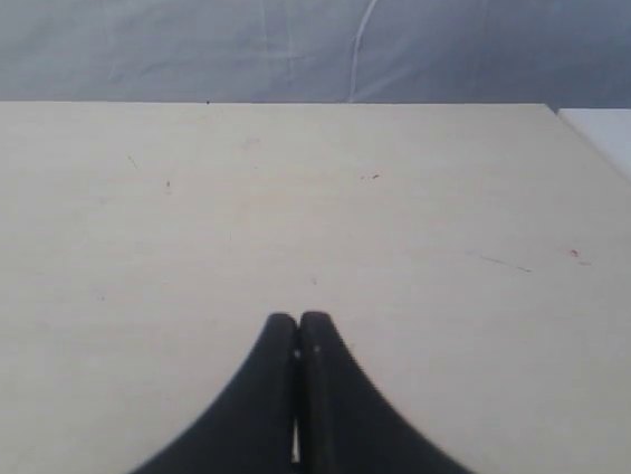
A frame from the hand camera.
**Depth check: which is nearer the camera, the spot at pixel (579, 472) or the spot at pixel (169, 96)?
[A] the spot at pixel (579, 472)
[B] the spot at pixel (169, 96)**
[A] the spot at pixel (579, 472)

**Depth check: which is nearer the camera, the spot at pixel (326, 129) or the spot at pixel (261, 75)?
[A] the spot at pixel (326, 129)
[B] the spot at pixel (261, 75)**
[A] the spot at pixel (326, 129)

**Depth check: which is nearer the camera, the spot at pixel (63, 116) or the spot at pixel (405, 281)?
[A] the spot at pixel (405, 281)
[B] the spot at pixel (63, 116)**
[A] the spot at pixel (405, 281)

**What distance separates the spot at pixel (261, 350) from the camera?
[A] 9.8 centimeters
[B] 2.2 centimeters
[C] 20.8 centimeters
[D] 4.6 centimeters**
[A] 9.8 centimeters

